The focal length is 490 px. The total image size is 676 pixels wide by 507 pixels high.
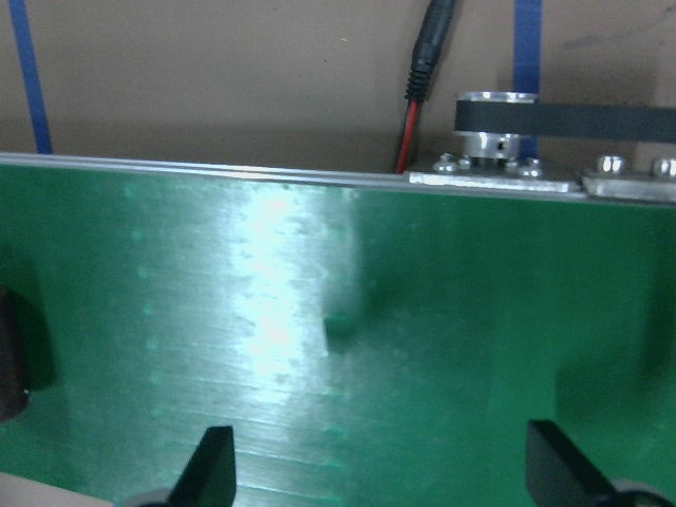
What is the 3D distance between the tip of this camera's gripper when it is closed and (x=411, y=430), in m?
0.02

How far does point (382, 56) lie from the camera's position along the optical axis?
0.21 meters

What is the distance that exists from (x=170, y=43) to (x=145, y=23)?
0.02 metres

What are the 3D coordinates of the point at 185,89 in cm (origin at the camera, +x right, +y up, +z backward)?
(-7.6, 7.7, -23.3)

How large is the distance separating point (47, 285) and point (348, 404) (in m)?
0.13

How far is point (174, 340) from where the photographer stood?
188mm

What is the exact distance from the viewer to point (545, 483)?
0.13m

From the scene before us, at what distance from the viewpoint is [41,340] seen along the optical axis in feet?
0.68

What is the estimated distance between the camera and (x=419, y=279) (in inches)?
6.19

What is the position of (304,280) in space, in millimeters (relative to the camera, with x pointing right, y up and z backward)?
(-14, -10, -168)

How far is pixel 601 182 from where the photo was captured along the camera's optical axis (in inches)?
5.36

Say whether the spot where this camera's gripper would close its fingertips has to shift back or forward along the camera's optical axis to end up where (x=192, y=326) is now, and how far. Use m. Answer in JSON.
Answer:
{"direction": "forward", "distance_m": 0.025}

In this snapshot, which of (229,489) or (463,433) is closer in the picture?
(229,489)

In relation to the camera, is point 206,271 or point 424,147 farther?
point 424,147

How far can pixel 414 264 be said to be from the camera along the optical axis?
0.513 feet

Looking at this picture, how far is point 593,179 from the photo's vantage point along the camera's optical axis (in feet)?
0.45

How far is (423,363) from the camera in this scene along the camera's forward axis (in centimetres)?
16.4

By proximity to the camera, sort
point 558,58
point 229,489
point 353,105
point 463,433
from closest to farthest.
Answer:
point 229,489 < point 463,433 < point 558,58 < point 353,105

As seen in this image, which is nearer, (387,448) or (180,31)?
(387,448)

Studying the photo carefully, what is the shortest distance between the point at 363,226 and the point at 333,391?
62 mm

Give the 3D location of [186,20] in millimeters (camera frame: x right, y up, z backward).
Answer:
(-73, 106, -225)

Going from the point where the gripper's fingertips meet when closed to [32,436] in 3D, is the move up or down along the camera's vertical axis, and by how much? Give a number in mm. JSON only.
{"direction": "down", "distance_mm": 25}

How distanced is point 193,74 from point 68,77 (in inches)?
2.84

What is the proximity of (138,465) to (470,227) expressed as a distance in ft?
0.56

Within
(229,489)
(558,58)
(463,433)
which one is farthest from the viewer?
(558,58)

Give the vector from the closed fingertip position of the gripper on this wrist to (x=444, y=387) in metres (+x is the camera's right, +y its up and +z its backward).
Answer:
(0.023, 0.014, -0.004)

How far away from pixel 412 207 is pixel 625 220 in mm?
60
